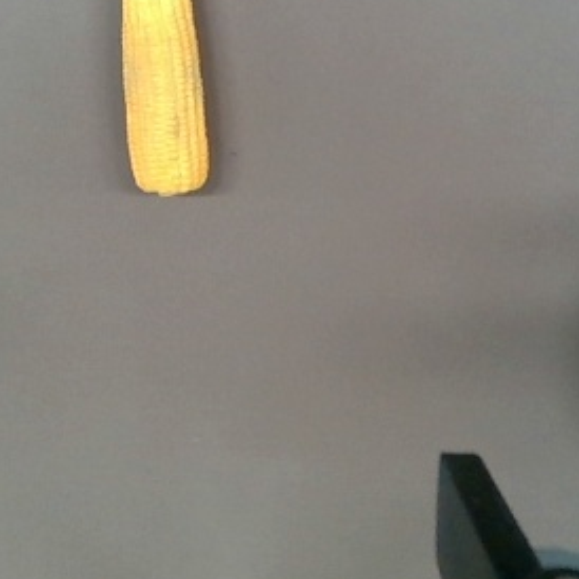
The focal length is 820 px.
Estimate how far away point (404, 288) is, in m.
0.58
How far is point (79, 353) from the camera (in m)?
0.60
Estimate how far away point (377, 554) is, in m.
0.62
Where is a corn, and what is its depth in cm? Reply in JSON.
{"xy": [161, 70], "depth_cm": 50.9}
